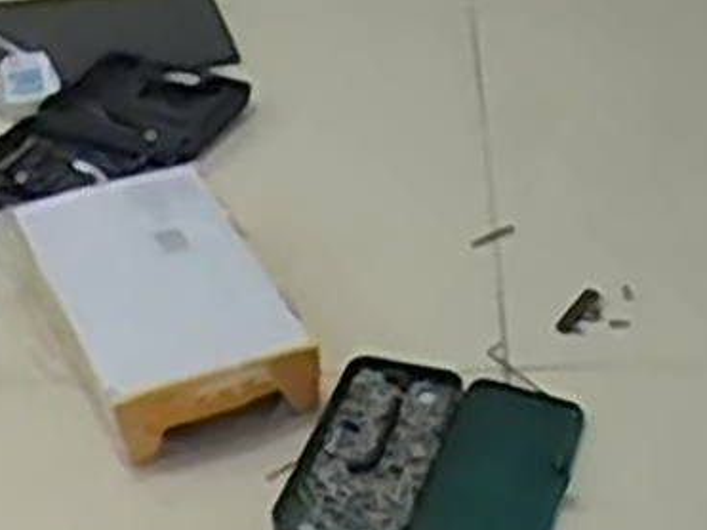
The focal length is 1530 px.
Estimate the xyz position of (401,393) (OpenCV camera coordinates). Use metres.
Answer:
(0.046, 0.123, 1.475)

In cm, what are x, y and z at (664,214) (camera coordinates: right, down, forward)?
(35.5, -5.9, 173.5)

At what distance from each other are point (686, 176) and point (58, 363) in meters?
0.737

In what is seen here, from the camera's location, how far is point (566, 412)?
1462 millimetres

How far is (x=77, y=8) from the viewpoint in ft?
6.587

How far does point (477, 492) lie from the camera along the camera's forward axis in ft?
4.544

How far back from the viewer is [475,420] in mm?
1448

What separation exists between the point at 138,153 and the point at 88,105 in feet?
0.328

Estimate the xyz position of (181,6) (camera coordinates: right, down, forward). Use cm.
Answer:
(-21.3, -32.6, 201.0)

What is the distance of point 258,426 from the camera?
1459 mm

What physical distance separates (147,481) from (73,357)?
0.189 metres

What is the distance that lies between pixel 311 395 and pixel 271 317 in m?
0.087

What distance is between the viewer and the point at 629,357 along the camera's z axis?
1.672 metres

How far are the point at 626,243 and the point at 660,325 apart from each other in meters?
0.099

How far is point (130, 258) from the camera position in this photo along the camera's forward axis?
159.1 centimetres

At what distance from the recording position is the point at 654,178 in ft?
5.767

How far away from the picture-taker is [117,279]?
158.2cm
